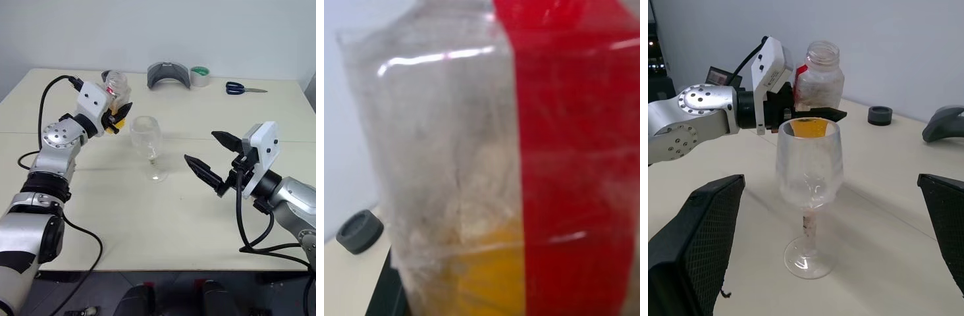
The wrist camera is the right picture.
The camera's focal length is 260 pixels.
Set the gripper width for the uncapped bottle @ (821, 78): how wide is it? Maybe 2.3 inches.
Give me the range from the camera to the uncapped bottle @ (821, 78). I'd say 11.6 inches.
